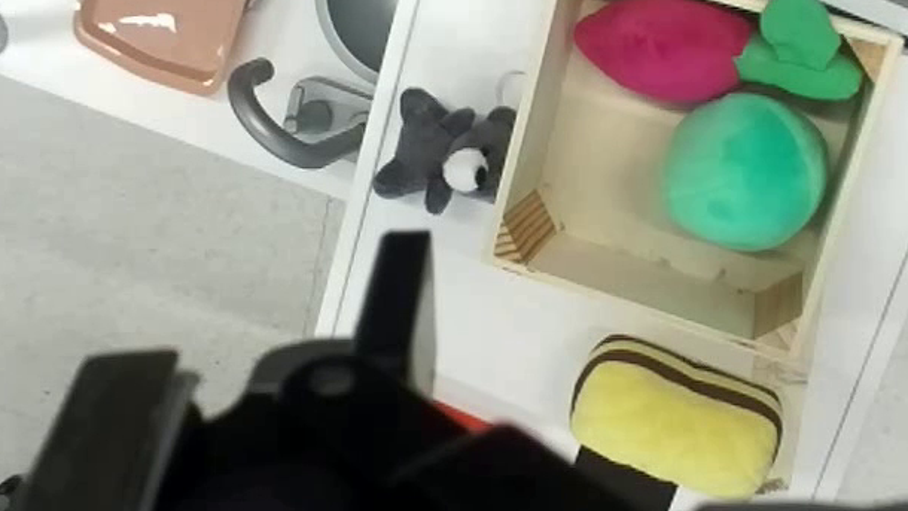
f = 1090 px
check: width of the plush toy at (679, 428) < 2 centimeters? Nope
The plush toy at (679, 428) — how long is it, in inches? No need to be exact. About 3 inches
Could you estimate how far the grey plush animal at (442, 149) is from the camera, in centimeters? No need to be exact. About 48 centimeters
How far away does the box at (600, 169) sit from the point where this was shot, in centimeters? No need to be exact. About 49 centimeters
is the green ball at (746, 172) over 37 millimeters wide Yep
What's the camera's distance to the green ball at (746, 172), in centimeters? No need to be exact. About 41 centimeters
